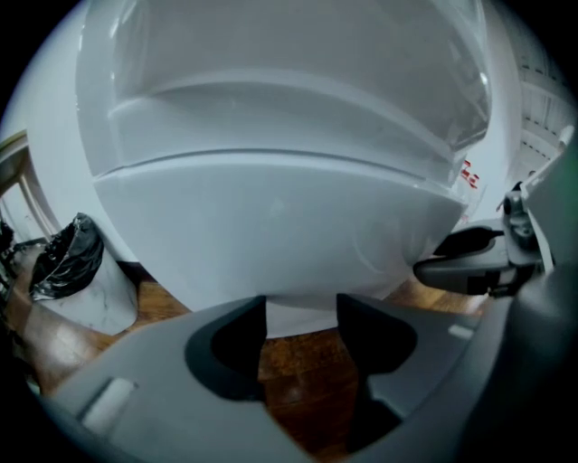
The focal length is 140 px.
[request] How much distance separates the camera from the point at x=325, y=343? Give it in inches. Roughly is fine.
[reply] 11
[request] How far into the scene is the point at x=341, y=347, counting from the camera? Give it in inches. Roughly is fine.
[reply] 10
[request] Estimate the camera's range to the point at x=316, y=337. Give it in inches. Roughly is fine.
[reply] 11
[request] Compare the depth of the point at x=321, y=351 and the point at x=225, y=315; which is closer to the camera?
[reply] point at x=225, y=315
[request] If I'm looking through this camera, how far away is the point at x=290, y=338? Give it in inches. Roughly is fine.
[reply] 11
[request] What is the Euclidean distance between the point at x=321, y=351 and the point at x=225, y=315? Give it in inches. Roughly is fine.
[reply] 13
